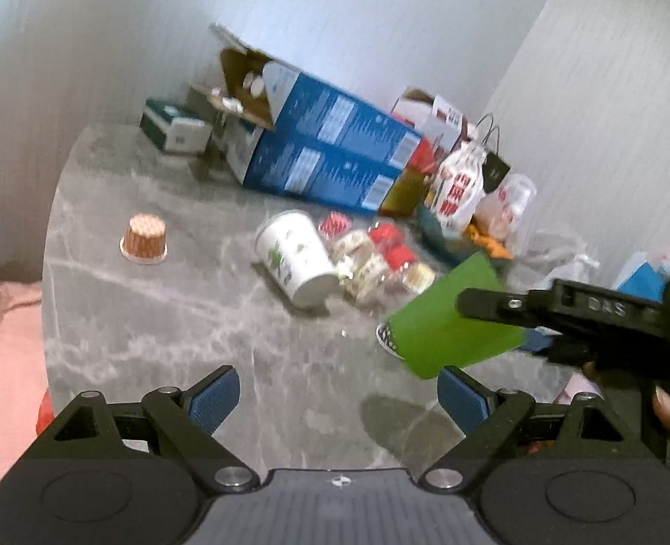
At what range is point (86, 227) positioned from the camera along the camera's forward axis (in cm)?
28.8

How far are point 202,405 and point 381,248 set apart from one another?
0.378 m

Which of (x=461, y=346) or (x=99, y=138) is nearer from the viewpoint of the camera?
(x=461, y=346)

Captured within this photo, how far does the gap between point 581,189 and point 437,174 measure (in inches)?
21.27

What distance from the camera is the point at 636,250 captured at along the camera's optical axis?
2.356 feet

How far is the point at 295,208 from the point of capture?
1.859ft

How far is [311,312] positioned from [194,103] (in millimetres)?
533

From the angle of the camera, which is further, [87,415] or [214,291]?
[214,291]

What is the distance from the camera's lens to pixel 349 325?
362 millimetres

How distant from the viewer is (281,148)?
1.728ft

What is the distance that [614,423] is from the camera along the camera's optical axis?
0.220 feet

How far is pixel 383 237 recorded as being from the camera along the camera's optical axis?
1.510ft

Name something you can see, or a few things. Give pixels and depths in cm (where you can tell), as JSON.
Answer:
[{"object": "orange checked paper cup", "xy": [145, 239], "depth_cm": 28.5}, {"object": "grey marble worktop", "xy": [147, 332], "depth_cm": 23.4}, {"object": "white paper cup", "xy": [297, 258], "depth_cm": 33.1}, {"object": "small green box", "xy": [175, 126], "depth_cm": 50.6}, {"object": "green cup", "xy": [452, 322], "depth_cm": 20.6}, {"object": "dotted paper cup", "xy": [385, 334]}]

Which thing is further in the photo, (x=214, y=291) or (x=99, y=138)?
(x=99, y=138)

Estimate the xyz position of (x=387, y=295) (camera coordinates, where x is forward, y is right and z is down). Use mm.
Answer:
(460, 68, 29)

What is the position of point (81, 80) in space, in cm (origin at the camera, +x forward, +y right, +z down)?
(45.3, -45.8, -35.4)

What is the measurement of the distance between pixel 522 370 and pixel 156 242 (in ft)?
1.660

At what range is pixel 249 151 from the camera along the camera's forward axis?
52.6cm
